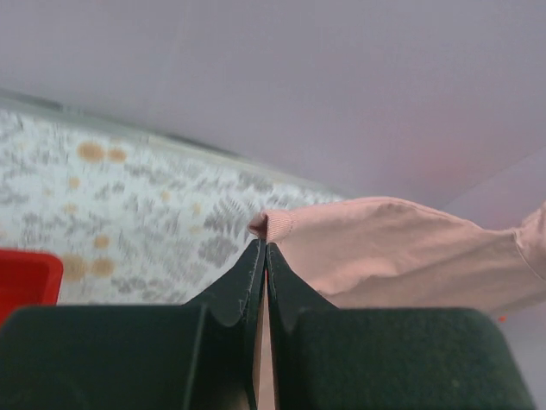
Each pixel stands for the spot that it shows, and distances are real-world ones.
Operator: How distant is the spot at (496,34) from the spot at (24,390)? Tell me briefly.
Robot: It's about 0.703 m.
Operator: What's the front-to-back distance from the spot at (245,296) to the spot at (454,75), relative to the camera? Tell me briefly.
Robot: Roughly 0.518 m farther from the camera.
Operator: Say which is more distant from the camera: the spot at (480,144) or the spot at (24,390). Tell me briefly.
Robot: My answer is the spot at (480,144).
Operator: Work out how far the spot at (501,98) is from the camera's viewpoint. Tell me briefly.
Robot: Depth: 0.658 m.
Operator: Is the spot at (496,34) out past 1.3 m from the camera?
Robot: nope
Operator: Quick check: how far is the spot at (501,98) from the spot at (454,75)? Tell me briefly.
Robot: That's roughly 0.135 m.
Operator: What's the distance from my viewpoint to the spot at (260,84)? Tell me briefly.
Robot: Approximately 0.585 m.
